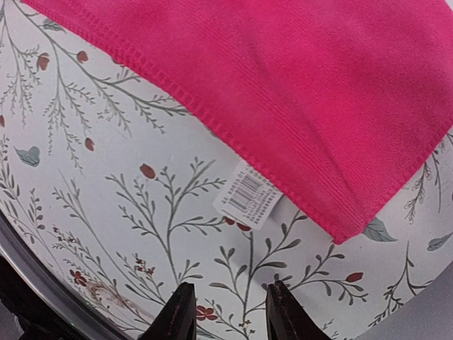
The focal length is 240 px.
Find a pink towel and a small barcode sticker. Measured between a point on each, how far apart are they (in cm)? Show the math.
Pink towel: at (329, 92), depth ≈ 9.3 cm
Small barcode sticker: at (248, 198), depth ≈ 10.5 cm
Difference in the image plane ≈ 5.7 cm
Depth difference = 10.5 - 9.3 = 1.2 cm
Straight-line distance = √(difference in the image plane² + depth difference²) = √(5.7² + 1.2²) = 5.8 cm
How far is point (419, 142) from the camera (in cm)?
9.5
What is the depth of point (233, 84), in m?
0.095
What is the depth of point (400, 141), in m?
0.096
